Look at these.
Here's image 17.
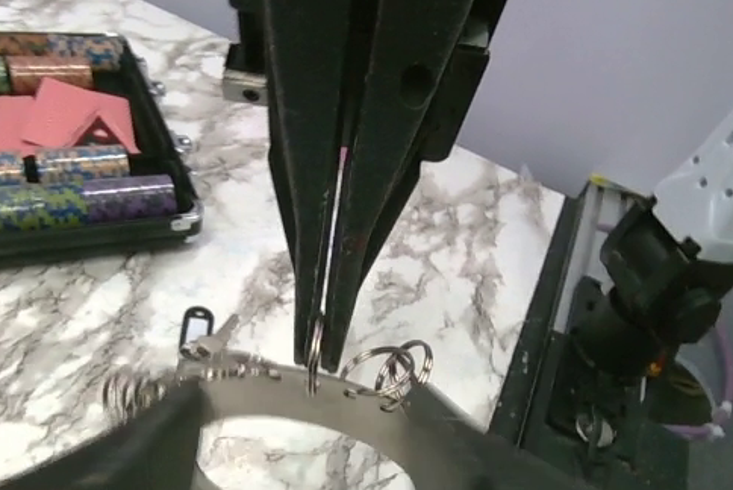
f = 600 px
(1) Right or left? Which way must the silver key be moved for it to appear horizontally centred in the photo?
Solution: right
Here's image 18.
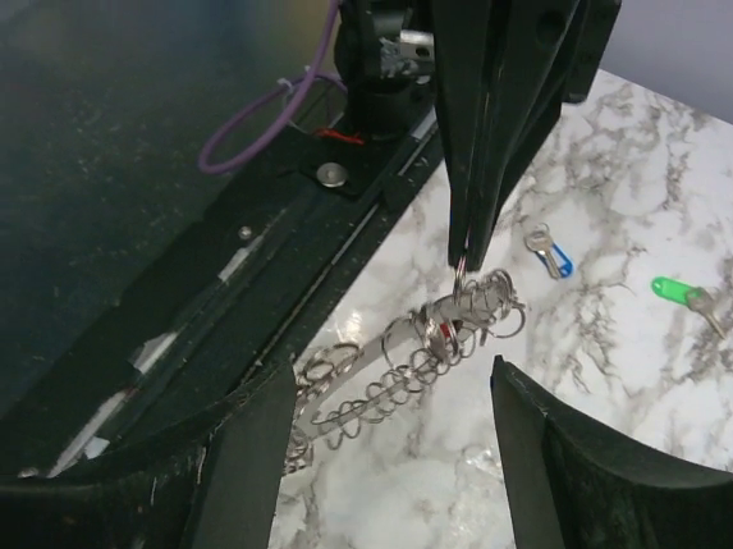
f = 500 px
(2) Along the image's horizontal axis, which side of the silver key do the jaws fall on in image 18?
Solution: left
